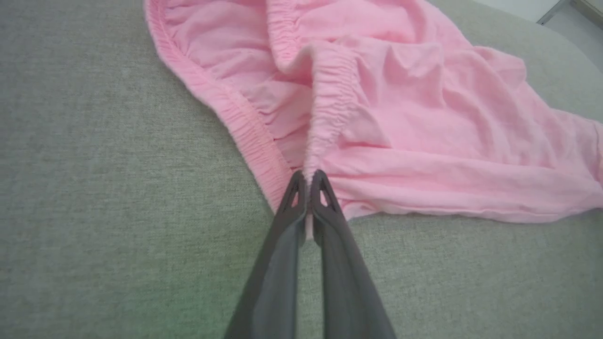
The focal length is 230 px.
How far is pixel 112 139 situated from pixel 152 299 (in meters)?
0.083

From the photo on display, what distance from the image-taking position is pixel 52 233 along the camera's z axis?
0.098 metres

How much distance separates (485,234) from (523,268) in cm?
3.8

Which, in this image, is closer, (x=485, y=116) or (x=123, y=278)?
(x=123, y=278)

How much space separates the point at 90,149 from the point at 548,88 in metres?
0.445

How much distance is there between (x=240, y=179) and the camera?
0.129 metres

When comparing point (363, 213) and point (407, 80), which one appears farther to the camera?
point (407, 80)

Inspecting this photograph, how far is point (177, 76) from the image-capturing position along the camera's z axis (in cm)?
14.5

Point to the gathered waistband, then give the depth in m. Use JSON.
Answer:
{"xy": [330, 94], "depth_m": 0.121}

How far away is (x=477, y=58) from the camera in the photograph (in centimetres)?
18.5

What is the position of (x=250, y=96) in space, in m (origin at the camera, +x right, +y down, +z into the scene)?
(-0.030, -0.040, 0.145)

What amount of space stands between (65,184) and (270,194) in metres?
0.099

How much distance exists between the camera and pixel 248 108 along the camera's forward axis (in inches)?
5.54

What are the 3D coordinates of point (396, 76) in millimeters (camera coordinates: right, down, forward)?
(69, -59, 161)

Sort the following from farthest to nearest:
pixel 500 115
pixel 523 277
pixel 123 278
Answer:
pixel 500 115 > pixel 523 277 > pixel 123 278

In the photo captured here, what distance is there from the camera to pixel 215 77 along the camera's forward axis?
0.482ft

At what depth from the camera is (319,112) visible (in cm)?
11.6

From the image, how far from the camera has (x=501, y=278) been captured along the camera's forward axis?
0.148 m
